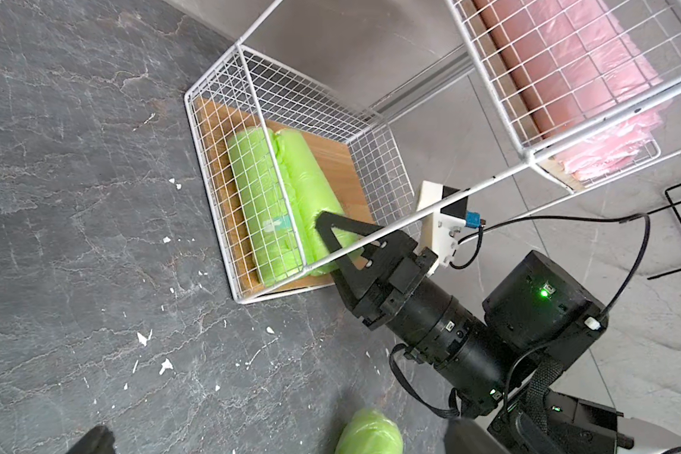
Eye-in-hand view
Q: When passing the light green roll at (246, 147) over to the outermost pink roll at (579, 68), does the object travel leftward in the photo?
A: no
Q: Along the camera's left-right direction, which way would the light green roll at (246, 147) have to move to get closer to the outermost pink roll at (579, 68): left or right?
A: right
